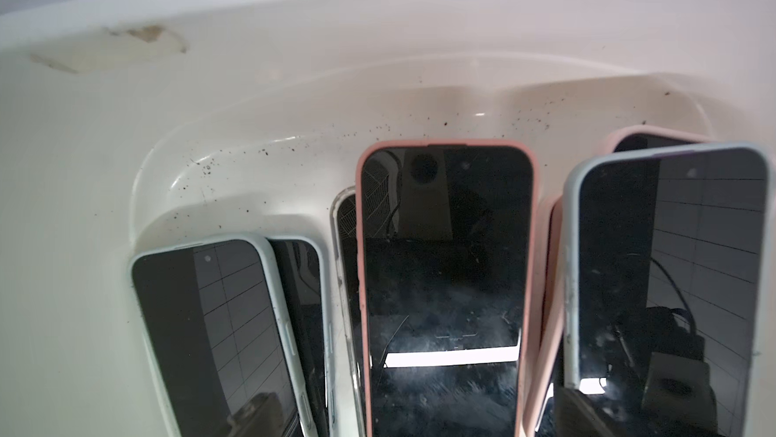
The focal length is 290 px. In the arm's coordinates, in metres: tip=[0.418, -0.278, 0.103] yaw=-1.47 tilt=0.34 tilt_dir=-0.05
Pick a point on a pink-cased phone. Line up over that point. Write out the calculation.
Pink-cased phone: pixel (446, 303)
Spot straight below the gripper: (401, 340)
Error right in the image ≈ 0.020 m
Error up in the image ≈ 0.016 m
Image right, in the arm's axes = (cos(yaw), sin(yaw)) = (cos(-1.47), sin(-1.47)) = (0.101, -0.995)
Image up, in the arm's axes = (-sin(yaw), cos(yaw)) = (0.995, 0.101)
Move = error right × image right + error up × image up = 0.020 × (0.101, -0.995) + 0.016 × (0.995, 0.101) = (0.018, -0.018) m
Goal = tip + move = (0.418, -0.278) + (0.018, -0.018) = (0.436, -0.296) m
Length of the move = √(0.018² + (-0.018)²) = 0.025 m
Lined up before the move (within 0.02 m)? 0.025 ≥ 0.02, so no
